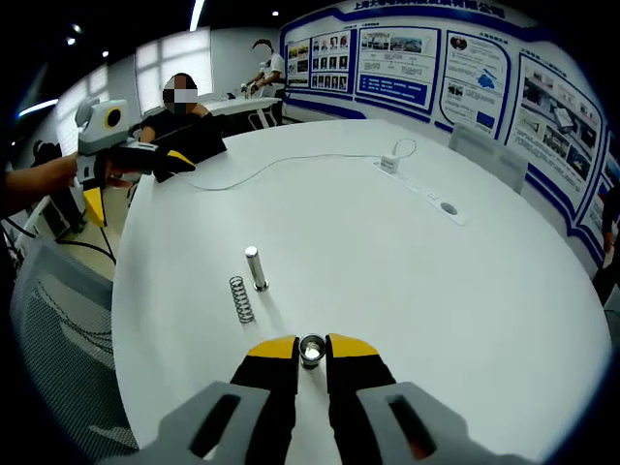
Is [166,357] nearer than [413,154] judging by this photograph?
Yes

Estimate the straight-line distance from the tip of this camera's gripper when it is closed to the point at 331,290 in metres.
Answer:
0.092

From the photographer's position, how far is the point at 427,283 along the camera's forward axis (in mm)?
222

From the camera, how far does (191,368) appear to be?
140 millimetres

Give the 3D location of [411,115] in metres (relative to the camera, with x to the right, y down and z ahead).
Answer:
(1.089, -1.385, 1.780)

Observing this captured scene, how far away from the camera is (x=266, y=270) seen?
23.2cm

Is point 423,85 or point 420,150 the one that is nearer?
point 420,150

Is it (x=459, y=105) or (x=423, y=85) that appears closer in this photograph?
(x=459, y=105)

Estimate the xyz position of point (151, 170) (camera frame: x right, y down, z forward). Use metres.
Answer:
(-0.224, -0.096, 0.205)

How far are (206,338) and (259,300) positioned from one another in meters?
0.070

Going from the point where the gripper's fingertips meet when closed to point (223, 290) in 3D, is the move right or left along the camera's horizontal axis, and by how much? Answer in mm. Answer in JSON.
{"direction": "left", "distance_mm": 105}

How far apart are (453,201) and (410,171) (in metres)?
0.136

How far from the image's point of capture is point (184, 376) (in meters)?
0.133

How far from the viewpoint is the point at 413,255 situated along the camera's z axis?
0.255 meters

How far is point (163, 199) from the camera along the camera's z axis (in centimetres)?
34.7

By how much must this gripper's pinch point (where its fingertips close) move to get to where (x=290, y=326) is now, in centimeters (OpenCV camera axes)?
(-2.7, 2.2, 5.9)

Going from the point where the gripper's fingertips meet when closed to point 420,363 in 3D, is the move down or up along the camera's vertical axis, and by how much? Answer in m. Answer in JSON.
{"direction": "down", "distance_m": 0.059}

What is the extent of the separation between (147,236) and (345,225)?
33.1 cm

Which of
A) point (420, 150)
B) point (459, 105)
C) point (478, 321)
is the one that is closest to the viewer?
point (478, 321)

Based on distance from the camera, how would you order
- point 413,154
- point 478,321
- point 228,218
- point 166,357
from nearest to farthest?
point 166,357
point 478,321
point 228,218
point 413,154

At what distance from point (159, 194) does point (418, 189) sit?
1.915ft

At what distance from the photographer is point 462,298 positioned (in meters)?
0.203

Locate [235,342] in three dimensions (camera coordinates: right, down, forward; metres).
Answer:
(-0.074, 0.098, 0.168)

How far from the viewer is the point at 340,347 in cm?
8.9

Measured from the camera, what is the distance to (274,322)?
0.613 feet

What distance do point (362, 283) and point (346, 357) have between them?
15.1 centimetres

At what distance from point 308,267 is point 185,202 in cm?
27.9
